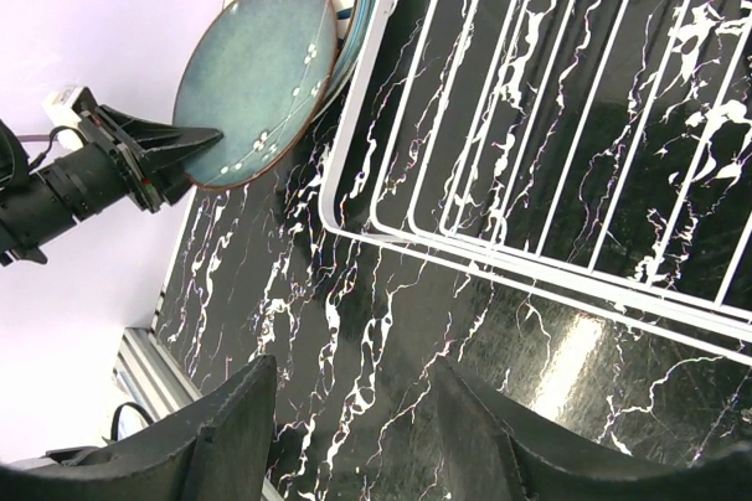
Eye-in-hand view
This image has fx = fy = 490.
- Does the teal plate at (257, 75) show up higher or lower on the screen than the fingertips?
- Higher.
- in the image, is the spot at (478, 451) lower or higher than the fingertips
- Lower.
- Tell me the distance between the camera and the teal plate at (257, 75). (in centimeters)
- Roughly 46.5 cm.
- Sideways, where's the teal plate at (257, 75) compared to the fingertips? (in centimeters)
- 9.5 cm to the left.
